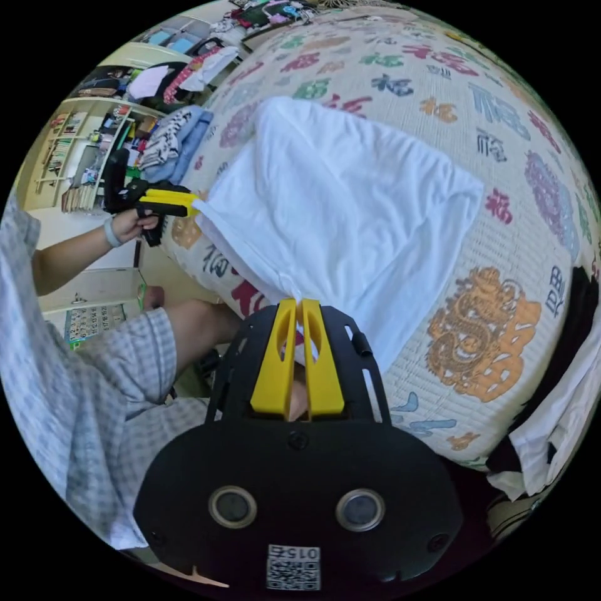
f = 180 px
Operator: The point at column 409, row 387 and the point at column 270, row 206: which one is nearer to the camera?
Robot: Going with the point at column 409, row 387.
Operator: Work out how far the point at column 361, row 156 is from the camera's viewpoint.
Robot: Looks like 163 millimeters.
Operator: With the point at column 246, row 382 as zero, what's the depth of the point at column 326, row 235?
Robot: The point at column 326, row 235 is 126 millimeters farther back.
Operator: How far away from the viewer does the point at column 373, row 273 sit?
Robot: Approximately 175 millimeters.
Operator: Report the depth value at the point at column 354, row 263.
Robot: It's roughly 179 millimeters from the lens.
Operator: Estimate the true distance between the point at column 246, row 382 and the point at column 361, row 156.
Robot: Estimated: 255 millimeters.
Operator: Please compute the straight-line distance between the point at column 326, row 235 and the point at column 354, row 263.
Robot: 48 millimeters
